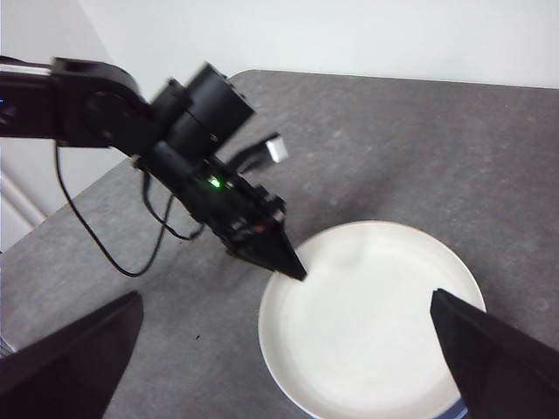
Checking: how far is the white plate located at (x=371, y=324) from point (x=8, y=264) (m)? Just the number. 0.659
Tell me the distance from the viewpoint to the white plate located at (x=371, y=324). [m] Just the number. 0.411
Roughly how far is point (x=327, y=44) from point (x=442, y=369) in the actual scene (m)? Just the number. 0.707
